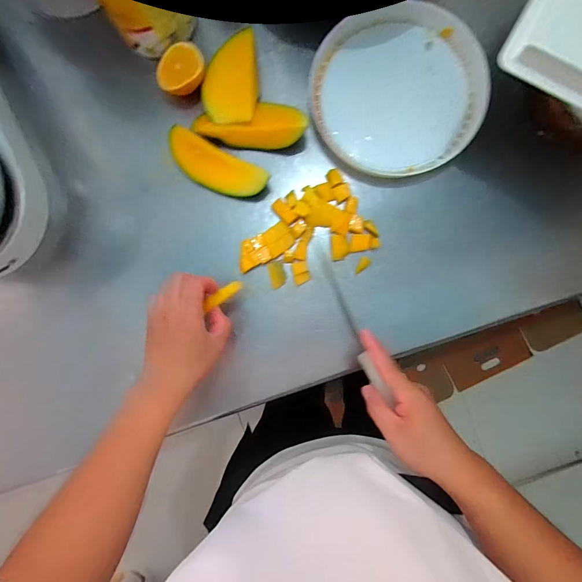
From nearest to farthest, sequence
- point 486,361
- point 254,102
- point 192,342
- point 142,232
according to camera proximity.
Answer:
point 192,342 < point 254,102 < point 142,232 < point 486,361

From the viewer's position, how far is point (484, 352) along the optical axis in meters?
1.228

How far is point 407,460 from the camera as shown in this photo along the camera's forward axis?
0.313 m

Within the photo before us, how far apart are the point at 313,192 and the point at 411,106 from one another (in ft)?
0.540

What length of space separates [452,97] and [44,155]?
54.6 centimetres

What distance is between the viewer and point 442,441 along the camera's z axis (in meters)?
0.308

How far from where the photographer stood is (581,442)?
47.50 inches

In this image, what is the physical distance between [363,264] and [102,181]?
0.532 meters

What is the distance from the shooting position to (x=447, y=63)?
0.407 meters

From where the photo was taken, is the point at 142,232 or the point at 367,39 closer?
the point at 367,39

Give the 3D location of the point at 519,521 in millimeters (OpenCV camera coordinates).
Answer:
(190, 192, 279)

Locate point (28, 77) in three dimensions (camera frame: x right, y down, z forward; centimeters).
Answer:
(-39.9, -32.4, 50.9)

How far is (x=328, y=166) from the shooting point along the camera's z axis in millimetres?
429

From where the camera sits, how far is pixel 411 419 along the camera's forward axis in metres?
0.319

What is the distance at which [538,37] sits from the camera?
28.3 centimetres

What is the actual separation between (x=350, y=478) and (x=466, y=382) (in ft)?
3.642

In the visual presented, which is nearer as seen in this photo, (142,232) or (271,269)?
(271,269)

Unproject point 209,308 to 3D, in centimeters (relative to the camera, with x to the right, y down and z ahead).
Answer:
(-9.1, 1.9, 37.4)

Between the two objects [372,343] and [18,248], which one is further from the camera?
[18,248]

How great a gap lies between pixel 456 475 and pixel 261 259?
30.1 centimetres

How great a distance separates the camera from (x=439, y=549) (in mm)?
234

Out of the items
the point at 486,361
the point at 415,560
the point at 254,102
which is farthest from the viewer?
the point at 486,361

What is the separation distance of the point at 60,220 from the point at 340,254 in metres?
0.400
